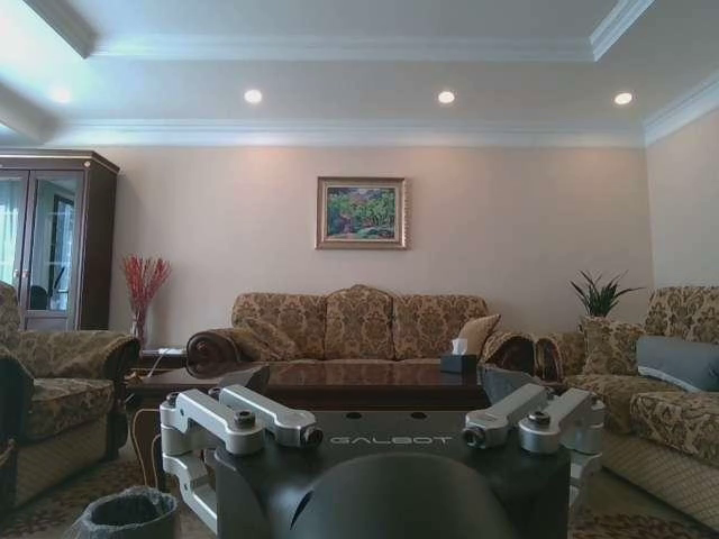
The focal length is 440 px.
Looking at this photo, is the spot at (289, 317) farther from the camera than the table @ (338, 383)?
Yes
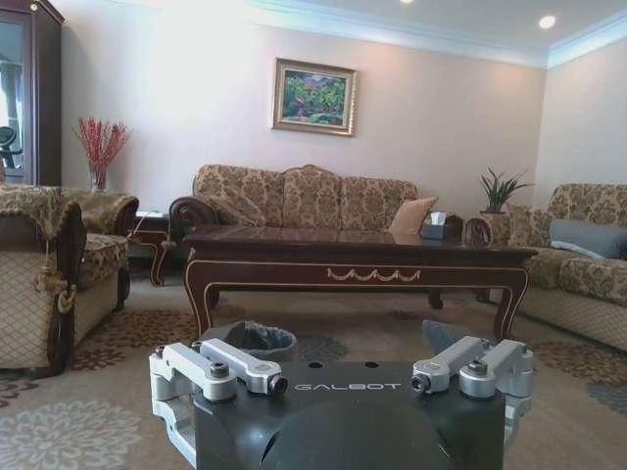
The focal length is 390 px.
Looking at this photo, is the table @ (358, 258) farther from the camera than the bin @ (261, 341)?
Yes
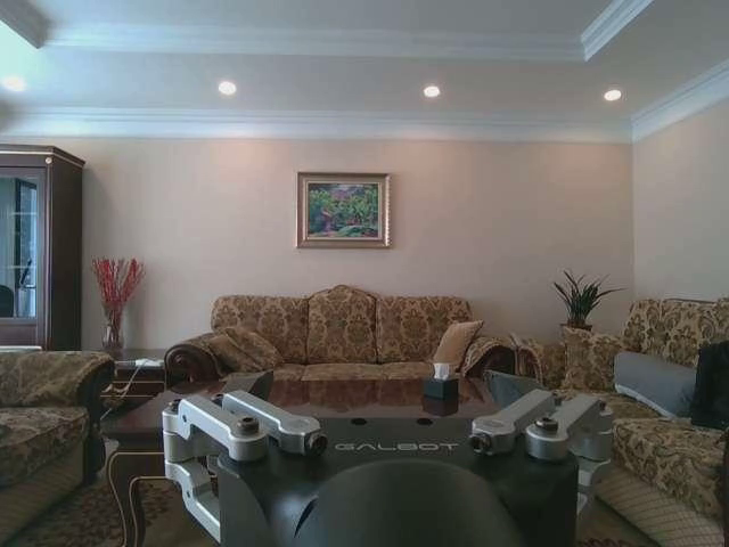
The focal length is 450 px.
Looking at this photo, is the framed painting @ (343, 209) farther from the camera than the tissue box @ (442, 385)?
Yes
